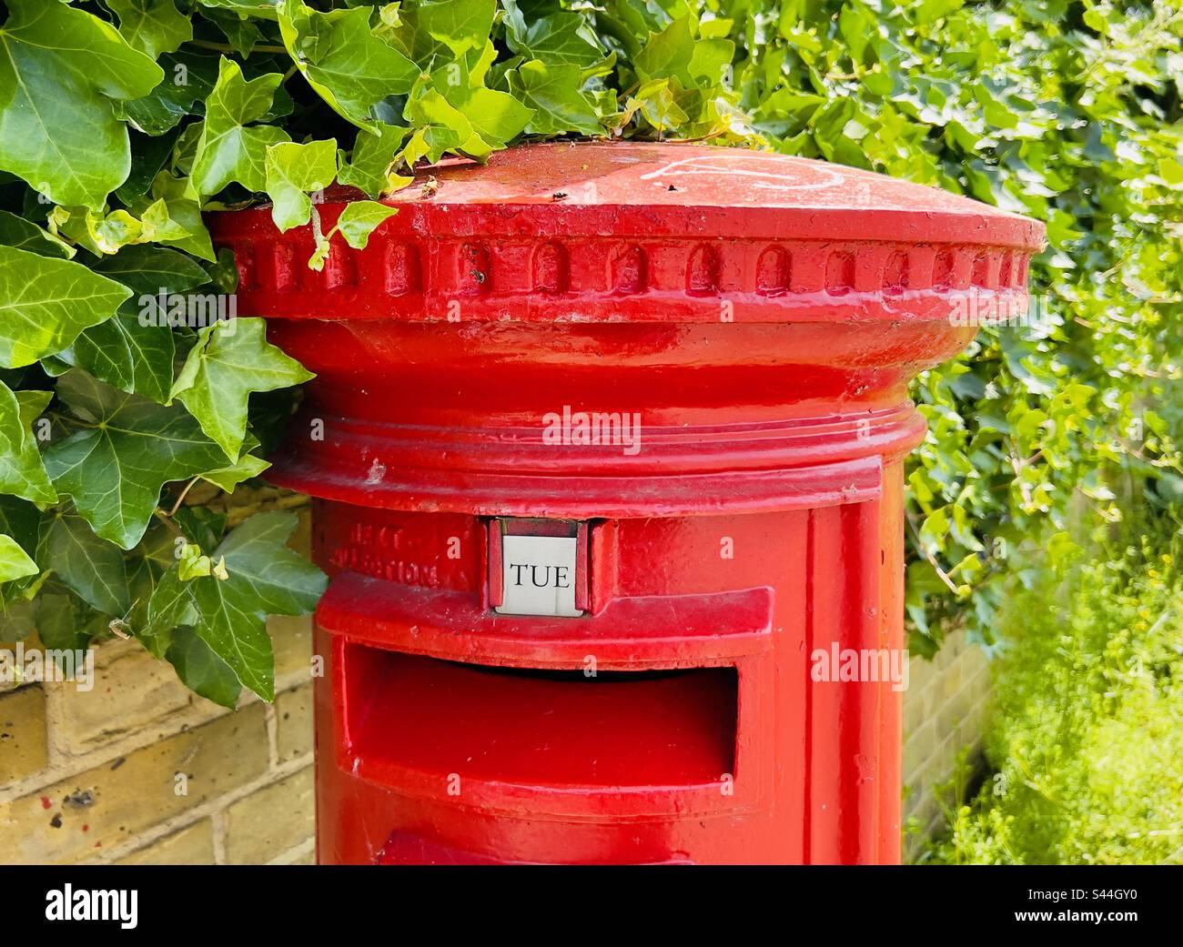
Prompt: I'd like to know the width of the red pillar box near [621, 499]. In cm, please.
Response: 50.2 cm

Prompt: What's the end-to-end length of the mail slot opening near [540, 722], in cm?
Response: 27.9 cm

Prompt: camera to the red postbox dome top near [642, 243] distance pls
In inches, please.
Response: 38.2 in

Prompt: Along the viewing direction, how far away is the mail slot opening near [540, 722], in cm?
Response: 114.6 cm

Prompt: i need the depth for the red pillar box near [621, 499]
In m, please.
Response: 1.043 m

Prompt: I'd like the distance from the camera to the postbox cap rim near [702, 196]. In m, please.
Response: 0.993 m

